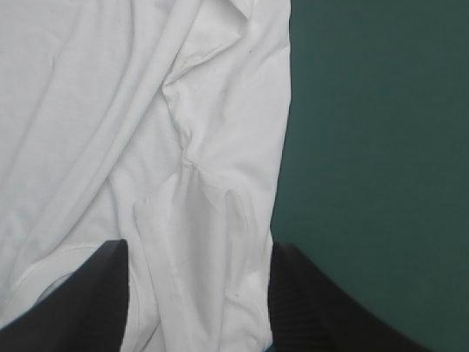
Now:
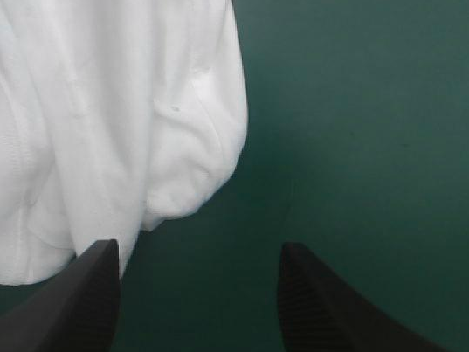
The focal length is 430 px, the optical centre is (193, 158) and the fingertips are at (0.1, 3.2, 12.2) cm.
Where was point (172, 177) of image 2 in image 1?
[234, 341]
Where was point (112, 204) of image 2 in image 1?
out of view
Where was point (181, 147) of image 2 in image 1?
[240, 321]
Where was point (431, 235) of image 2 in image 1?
out of view
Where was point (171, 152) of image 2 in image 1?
[234, 324]
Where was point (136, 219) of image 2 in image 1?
out of view
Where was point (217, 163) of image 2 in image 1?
[263, 334]
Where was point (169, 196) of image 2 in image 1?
out of view
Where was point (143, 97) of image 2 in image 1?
[219, 288]
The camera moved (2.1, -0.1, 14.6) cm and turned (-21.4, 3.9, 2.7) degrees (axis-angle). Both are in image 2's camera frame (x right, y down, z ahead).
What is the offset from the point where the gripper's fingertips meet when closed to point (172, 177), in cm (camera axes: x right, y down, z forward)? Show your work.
In image 1: (234, 341)
Lens distortion: small
Corrected for the turn = (234, 341) rotated by (21.4, -3.9, -2.7) degrees = (206, 169)
Disparity in x = 206 - 172 = 34 px
Pixels from centre = 206 - 193 = 13 px
Depth = (focal length · move right - pixels from centre · move ahead) / disparity = (430 · 2.1 - 13 · 14.6) / 34 = (903 - 189.8) / 34 = 713.2 / 34 = 21.0 cm
Right of the camera = (x - centre x) · depth / focal length = (172 - 193) · 21.0 / 430 = -1.0 cm
Down from the camera = (y - centre y) · depth / focal length = (177 - 158) · 21.0 / 430 = 0.9 cm
Offset = (right, down, depth) - fingertips = (-1.0, 0.9, 21.0) - (0.1, 3.2, 12.2) = (-1.1, -2.3, 8.8) cm
Between the fingers? no
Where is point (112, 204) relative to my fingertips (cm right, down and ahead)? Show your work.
In image 1: out of view, so can't triangulate
Depth by eye ≈ 20.4 cm
Right of the camera = (x - centre x) · depth / focal length = (112 - 193) · 20.4 / 430 = -3.8 cm
Down from the camera = (y - centre y) · depth / focal length = (204 - 158) · 20.4 / 430 = 2.2 cm
Offset = (right, down, depth) - fingertips = (-3.8, 2.2, 20.4) - (0.1, 3.2, 12.2) = (-3.9, -1.0, 8.2) cm
Between the fingers? no
